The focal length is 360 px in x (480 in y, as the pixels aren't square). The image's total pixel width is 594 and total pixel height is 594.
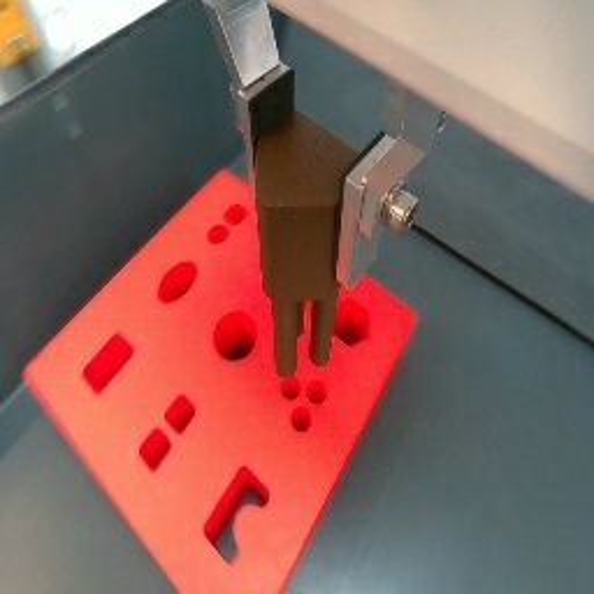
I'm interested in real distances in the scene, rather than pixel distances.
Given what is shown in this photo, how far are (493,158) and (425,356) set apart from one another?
173 mm

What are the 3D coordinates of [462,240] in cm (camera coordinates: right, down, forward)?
(18.8, -4.6, 39.3)

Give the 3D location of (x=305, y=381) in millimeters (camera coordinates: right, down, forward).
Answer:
(11, 49, 280)

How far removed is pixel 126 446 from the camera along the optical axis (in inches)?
10.04

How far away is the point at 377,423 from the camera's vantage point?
31.8 cm

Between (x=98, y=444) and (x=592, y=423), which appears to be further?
(x=592, y=423)

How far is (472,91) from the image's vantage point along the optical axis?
66 mm

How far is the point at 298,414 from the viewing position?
275 mm

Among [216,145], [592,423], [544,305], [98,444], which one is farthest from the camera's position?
[216,145]

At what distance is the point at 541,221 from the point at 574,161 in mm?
365

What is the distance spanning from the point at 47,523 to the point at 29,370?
0.295 ft

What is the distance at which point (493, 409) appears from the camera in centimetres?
32.5

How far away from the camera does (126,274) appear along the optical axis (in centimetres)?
32.1

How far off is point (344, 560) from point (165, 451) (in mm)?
149

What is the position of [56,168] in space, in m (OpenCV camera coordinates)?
(-0.198, -0.082, 0.305)

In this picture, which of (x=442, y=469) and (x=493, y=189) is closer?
(x=442, y=469)

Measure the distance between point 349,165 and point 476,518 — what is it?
0.860 ft

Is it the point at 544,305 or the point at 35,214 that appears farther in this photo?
the point at 544,305

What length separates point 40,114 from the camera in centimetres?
28.6

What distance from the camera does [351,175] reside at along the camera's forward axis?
0.11 meters

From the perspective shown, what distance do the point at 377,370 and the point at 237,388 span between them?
4.29 inches

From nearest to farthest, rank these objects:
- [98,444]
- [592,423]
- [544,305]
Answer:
[98,444] < [592,423] < [544,305]

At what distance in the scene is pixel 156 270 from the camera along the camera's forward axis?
32.4 cm
